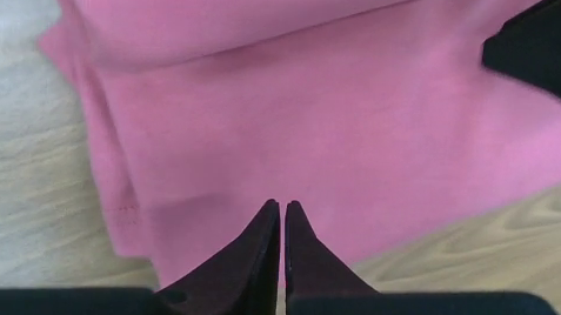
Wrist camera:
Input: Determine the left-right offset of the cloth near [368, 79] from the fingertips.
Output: Right by 4 cm.
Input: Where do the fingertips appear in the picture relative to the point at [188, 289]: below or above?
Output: Above.
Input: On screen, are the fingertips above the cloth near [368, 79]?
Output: Nope.
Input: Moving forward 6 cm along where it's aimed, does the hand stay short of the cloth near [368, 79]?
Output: Yep.
